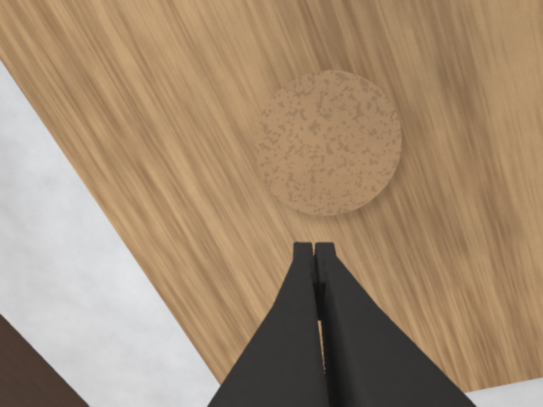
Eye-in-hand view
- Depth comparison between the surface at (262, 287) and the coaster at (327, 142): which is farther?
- the surface at (262, 287)
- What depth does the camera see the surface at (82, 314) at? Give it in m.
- roughly 0.269 m
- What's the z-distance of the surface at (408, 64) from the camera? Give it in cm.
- roughly 17.0 cm
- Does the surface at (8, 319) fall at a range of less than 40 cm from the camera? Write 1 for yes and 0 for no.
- 1
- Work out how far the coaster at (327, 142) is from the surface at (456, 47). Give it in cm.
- roughly 8.1 cm
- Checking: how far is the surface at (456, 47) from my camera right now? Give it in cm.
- roughly 16.4 cm
